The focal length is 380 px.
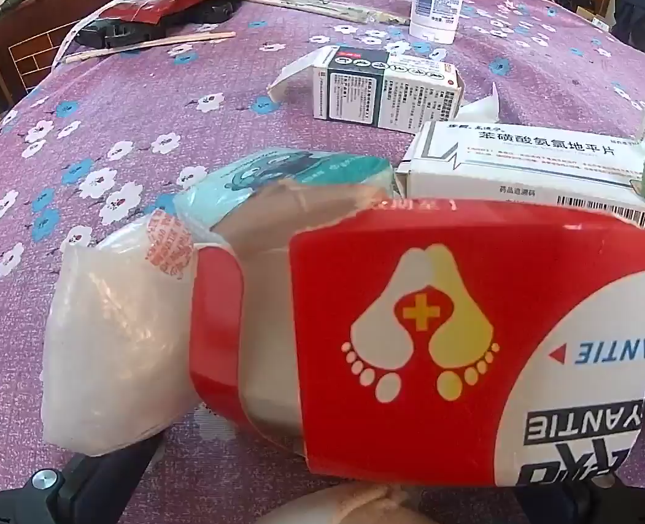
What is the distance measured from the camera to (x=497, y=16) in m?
0.40

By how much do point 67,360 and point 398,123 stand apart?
7.36 inches

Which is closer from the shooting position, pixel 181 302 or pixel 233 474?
pixel 181 302

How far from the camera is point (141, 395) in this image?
2.70 inches

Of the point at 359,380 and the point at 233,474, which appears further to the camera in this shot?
the point at 233,474

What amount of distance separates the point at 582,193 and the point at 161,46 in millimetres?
364

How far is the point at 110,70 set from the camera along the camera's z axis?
277 mm

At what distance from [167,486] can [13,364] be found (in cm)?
9.0

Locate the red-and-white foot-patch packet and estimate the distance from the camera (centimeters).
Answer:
(450, 352), 5.6 centimeters

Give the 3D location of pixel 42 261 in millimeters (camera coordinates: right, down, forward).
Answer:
(-136, -3, 147)

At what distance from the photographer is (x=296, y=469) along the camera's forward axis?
99mm

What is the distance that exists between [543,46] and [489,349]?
0.46 metres

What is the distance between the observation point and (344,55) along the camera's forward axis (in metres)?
0.19

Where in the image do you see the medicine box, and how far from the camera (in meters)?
(529, 168), 0.108 meters

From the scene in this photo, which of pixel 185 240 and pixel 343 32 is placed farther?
pixel 343 32

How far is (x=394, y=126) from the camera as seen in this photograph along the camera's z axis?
0.20 meters

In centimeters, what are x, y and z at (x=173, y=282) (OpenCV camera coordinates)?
(-3.2, 0.4, 7.6)

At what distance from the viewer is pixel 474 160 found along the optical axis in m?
0.12

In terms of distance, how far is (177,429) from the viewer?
4.14 inches
